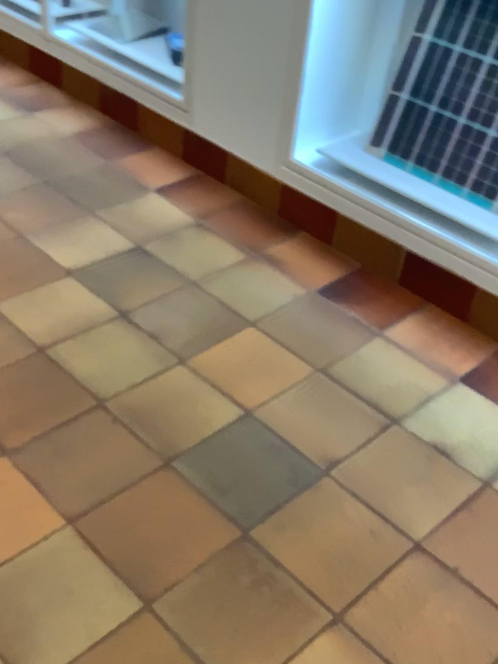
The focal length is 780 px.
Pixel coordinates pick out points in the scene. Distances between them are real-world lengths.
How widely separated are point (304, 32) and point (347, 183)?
1.47 ft

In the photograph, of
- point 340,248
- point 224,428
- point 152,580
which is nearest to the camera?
point 152,580

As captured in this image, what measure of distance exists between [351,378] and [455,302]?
0.45 metres

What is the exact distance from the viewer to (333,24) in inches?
94.9

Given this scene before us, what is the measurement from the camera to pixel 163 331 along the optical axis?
2.06 meters

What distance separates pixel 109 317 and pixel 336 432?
70 centimetres

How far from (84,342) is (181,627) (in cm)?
85

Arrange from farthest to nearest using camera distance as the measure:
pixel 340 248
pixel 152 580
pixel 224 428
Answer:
pixel 340 248
pixel 224 428
pixel 152 580

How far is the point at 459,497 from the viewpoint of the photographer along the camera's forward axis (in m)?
1.69

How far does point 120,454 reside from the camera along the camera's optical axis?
5.61ft

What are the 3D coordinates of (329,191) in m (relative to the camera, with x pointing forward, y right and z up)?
(2.40, 0.25, 0.43)

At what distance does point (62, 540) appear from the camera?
151cm

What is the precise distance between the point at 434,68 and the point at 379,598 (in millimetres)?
1529

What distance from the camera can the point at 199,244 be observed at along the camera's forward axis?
7.96 ft

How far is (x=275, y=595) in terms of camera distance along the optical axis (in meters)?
1.46

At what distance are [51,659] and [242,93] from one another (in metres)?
1.82

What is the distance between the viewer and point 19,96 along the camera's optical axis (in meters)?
3.18

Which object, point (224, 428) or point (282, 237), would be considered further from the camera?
point (282, 237)

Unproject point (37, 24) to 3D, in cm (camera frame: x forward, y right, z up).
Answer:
(332, -90, 130)

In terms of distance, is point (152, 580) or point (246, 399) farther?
point (246, 399)

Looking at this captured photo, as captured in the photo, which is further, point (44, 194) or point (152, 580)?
point (44, 194)

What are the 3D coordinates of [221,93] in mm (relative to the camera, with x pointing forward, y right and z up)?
(2593, -92, 785)

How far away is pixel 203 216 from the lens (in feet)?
8.42
